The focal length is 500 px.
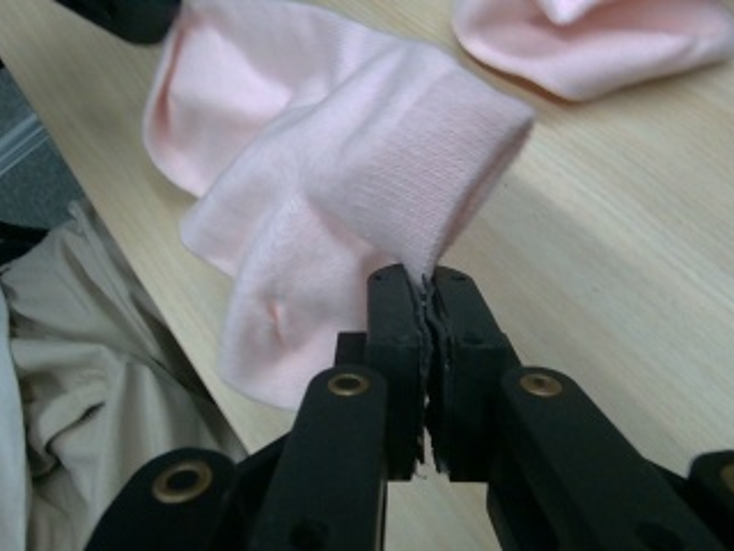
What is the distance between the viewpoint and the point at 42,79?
9.77 inches

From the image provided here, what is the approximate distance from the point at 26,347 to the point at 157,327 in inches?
2.37

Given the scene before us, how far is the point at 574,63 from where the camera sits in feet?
0.54

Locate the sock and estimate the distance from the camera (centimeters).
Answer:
(347, 148), 11.0 centimeters

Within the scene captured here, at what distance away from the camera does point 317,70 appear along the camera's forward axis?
0.16 metres

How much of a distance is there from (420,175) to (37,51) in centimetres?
25.4

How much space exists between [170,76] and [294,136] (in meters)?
0.08

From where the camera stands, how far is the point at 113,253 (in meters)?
0.26

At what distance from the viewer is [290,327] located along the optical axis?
4.50 inches

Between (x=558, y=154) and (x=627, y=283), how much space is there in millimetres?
49

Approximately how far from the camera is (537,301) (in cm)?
15.4

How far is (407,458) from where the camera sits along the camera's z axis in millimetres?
79

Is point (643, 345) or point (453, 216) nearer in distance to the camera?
point (453, 216)

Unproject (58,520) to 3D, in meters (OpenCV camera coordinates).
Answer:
(-0.137, 0.108, 0.221)

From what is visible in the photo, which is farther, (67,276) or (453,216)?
(67,276)

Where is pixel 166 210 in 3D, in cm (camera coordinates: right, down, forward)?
(-8.1, -2.6, 20.1)

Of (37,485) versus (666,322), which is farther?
(37,485)

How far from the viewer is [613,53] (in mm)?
159
